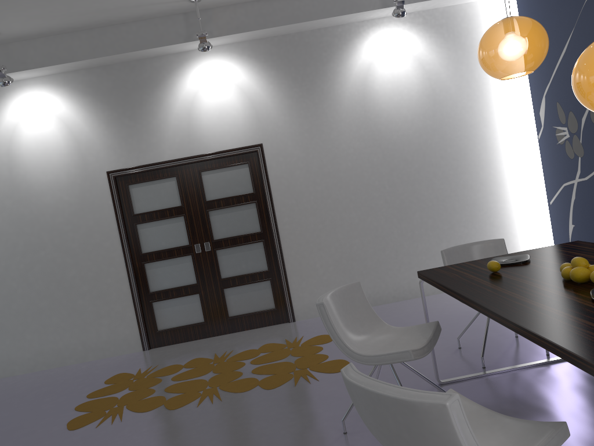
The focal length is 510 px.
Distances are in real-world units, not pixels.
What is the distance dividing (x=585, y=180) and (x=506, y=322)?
344 centimetres

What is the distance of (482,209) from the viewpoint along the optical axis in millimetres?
5928

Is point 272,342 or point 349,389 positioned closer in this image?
point 349,389

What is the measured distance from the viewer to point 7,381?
5591 mm

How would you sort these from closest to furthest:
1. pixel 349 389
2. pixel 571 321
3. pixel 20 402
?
pixel 349 389
pixel 571 321
pixel 20 402

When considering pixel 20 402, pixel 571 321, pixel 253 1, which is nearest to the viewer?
pixel 571 321

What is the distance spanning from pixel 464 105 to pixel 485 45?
10.8 feet

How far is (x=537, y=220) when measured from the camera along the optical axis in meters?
5.96

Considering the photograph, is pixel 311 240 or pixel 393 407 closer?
pixel 393 407

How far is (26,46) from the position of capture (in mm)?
5324

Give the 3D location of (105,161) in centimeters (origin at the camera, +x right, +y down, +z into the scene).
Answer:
(-212, -68, 571)

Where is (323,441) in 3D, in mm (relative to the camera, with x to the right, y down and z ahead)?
(157, 1270, 2992)

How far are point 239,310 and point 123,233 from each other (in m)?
1.57

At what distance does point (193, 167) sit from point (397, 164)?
7.58ft

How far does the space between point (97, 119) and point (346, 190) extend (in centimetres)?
288

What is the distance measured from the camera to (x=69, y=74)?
5650 millimetres

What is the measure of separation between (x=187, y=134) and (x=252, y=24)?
1.37 meters

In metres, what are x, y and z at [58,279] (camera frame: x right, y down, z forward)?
(-2.67, 0.63, 5.76)

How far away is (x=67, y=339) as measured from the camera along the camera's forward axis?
580cm

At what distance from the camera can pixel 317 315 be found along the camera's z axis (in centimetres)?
591

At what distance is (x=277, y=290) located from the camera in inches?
232

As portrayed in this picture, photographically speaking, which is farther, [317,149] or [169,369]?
[317,149]

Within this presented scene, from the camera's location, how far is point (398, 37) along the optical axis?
19.0 feet
